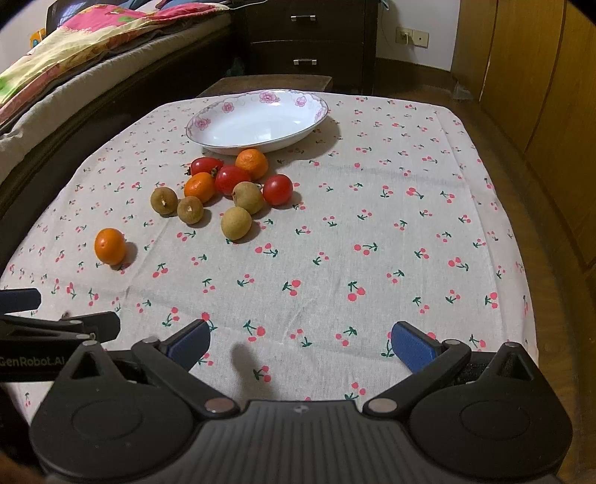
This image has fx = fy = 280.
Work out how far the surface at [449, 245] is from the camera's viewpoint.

~21.9 cm

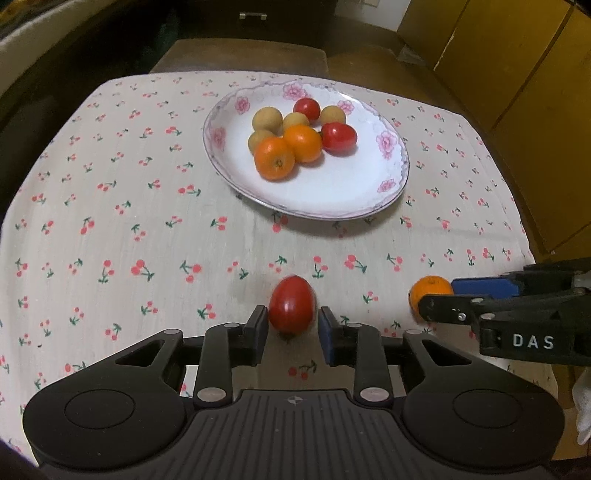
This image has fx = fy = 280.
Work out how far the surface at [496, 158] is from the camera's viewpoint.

~65.6 cm

